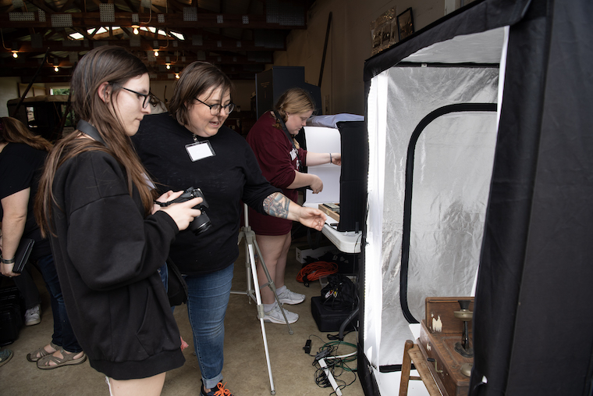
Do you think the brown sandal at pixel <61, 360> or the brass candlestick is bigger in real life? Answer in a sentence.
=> If the brown sandal at pixel <61, 360> and the brass candlestick were placed side by side, the bigger would be the brown sandal.
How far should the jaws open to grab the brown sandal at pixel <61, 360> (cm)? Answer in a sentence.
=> The width of the brown sandal at pixel <61, 360> is 9 cm.
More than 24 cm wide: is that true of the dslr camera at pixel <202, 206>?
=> no
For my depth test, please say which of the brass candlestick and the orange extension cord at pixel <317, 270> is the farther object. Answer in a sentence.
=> Given the brass candlestick and the orange extension cord at pixel <317, 270>, the farther one from the lens is the orange extension cord.
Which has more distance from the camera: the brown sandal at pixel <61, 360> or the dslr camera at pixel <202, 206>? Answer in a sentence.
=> For the dslr camera at pixel <202, 206> versus the brown sandal at pixel <61, 360>, the deeper object is the brown sandal.
